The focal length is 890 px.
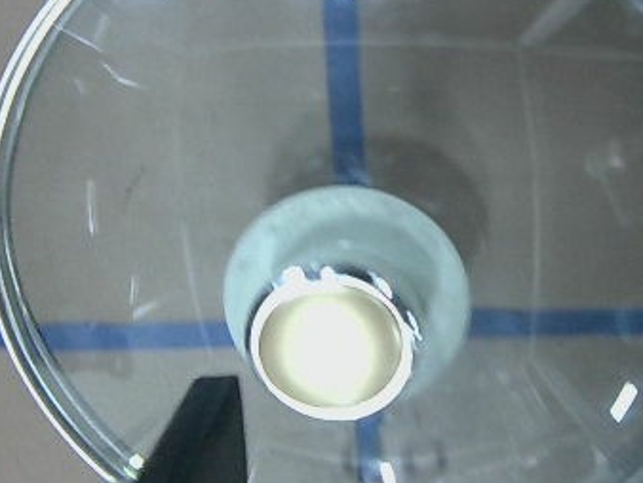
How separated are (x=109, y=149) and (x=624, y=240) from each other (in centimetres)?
16.3

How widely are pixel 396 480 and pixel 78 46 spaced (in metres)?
0.18

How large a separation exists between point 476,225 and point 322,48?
7.2cm

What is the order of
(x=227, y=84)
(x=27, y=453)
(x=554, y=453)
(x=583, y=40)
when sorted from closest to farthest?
(x=583, y=40) < (x=227, y=84) < (x=554, y=453) < (x=27, y=453)

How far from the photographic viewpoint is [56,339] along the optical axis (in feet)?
1.02

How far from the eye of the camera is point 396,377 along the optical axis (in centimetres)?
21.9

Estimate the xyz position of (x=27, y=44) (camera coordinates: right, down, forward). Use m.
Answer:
(-0.087, -0.059, 0.276)

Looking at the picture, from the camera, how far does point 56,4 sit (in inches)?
10.66

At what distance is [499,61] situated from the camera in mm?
255

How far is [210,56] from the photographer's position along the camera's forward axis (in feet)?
0.89

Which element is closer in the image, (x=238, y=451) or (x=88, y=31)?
(x=238, y=451)

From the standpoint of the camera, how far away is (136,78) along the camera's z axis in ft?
0.91

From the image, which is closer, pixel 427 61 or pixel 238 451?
pixel 238 451

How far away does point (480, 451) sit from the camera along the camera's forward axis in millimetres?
305

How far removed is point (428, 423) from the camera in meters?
0.30

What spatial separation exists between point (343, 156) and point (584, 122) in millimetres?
74

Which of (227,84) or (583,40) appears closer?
(583,40)

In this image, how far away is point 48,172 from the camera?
292mm

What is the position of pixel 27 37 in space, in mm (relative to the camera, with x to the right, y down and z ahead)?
(-86, -61, 275)

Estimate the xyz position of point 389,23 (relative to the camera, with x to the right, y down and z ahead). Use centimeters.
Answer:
(1.9, -6.4, 25.7)

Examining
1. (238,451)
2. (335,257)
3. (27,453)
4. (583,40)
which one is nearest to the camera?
(238,451)

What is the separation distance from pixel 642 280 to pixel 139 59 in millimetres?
169

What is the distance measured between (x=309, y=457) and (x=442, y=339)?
3.43 inches
